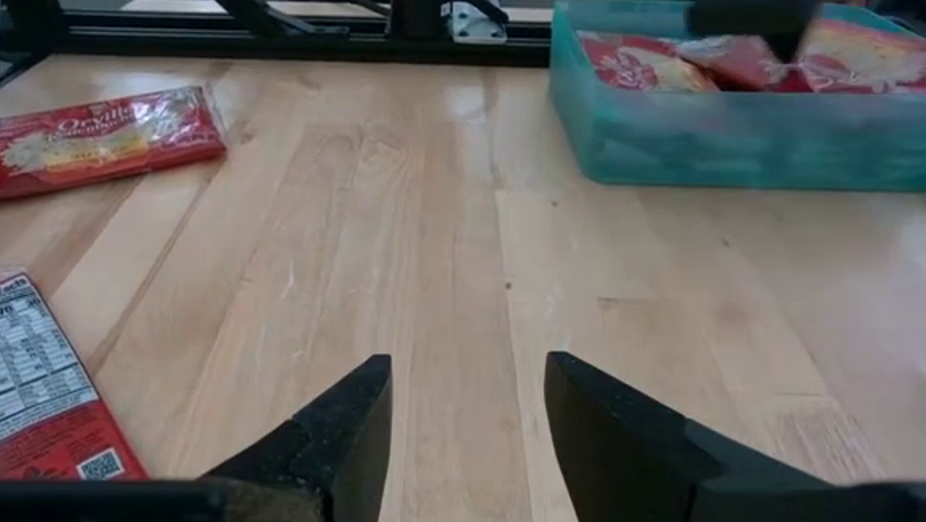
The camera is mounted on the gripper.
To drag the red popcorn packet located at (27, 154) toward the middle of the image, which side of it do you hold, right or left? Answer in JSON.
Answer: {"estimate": "right"}
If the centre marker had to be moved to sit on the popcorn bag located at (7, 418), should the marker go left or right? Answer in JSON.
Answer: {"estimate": "left"}
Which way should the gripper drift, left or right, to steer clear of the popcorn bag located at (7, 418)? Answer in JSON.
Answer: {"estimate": "right"}
